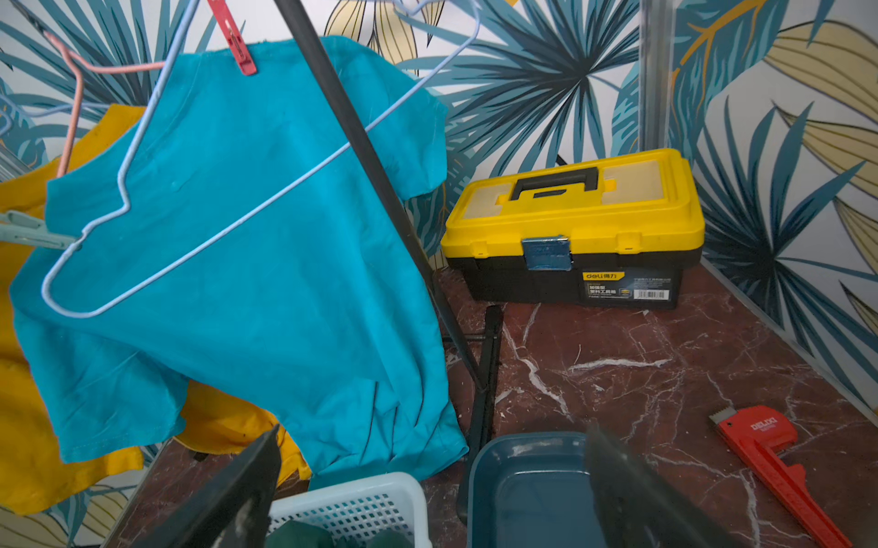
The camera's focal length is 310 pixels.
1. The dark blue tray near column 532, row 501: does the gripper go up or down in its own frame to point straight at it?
In the gripper's frame, pointing straight at the dark blue tray near column 532, row 501 requires the gripper to move down.
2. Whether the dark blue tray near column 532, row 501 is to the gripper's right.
yep
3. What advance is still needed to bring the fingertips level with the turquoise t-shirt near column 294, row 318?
Around 257 mm to go.
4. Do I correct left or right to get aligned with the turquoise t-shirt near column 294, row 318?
That's left.
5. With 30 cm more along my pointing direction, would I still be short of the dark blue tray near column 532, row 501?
nope
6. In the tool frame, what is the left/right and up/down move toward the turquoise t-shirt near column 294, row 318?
Move the gripper 175 mm to the left and 136 mm down.
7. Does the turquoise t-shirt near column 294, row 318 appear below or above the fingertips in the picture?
In the picture, the turquoise t-shirt near column 294, row 318 is above the fingertips.
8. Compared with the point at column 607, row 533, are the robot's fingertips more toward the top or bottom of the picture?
The robot's fingertips are nearer the top of the picture than the point at column 607, row 533.
